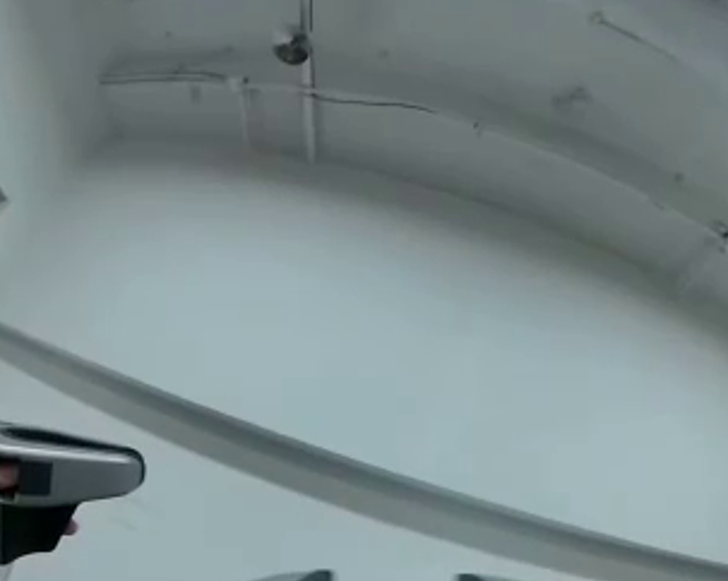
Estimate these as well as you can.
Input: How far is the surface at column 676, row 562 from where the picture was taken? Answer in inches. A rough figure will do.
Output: 37 inches or so.
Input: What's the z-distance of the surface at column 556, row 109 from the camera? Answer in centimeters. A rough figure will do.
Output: The depth is 181 centimeters.
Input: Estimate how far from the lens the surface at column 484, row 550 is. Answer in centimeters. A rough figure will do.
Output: Roughly 103 centimeters from the viewpoint.
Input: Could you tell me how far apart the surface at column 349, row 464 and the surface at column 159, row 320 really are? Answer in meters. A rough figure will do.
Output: Straight line: 1.00 meters.
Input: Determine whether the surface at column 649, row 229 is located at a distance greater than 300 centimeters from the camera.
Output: No
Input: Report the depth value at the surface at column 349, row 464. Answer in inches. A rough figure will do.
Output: 49 inches from the camera.
